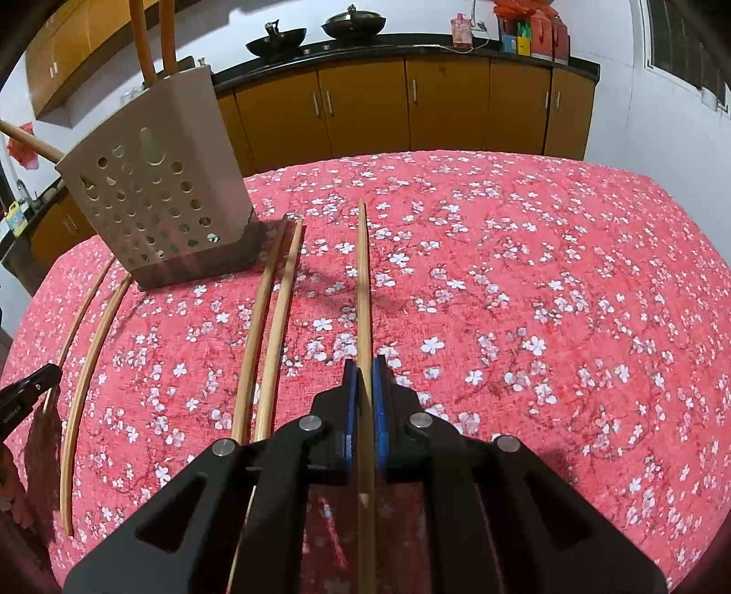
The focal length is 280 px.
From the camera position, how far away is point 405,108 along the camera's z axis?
1.078 metres

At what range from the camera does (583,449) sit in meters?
0.087

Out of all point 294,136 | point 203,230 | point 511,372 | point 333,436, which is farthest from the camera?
point 294,136

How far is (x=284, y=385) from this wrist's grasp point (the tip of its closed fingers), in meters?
0.042

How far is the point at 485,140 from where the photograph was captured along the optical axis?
1.207 m

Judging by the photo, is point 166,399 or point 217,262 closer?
point 166,399

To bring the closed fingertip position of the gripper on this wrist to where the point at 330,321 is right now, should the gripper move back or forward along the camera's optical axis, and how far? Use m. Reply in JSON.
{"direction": "forward", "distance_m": 0.026}

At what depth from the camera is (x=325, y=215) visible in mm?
226

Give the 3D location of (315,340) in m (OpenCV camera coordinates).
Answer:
(-0.026, 0.023, 0.148)

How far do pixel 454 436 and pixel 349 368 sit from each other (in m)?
0.052

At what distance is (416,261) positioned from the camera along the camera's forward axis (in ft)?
0.588

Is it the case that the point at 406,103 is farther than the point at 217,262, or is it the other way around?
the point at 406,103

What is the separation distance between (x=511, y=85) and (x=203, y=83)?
1488 mm

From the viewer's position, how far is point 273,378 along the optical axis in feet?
0.440

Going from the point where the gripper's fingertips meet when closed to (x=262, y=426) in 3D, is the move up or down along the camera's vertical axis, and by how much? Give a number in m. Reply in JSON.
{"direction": "down", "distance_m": 0.024}

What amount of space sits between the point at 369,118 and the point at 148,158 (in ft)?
4.076

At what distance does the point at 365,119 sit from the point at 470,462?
1351 mm

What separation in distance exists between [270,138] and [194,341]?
1.277 m

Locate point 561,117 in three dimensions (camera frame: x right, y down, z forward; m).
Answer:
(1.106, -1.007, 1.050)

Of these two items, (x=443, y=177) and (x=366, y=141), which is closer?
(x=443, y=177)

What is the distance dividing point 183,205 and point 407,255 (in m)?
0.153

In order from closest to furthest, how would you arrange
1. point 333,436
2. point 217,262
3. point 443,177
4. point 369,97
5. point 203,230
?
point 333,436, point 203,230, point 217,262, point 443,177, point 369,97

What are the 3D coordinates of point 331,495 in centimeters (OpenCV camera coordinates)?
(-1.4, 8.3, 9.6)

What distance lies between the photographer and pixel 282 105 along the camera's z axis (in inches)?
39.67

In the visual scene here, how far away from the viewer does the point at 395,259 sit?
18.2 centimetres

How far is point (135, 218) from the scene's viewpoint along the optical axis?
14.6cm

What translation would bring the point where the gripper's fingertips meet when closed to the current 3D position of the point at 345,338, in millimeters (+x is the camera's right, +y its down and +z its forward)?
(-11, -15, 18)
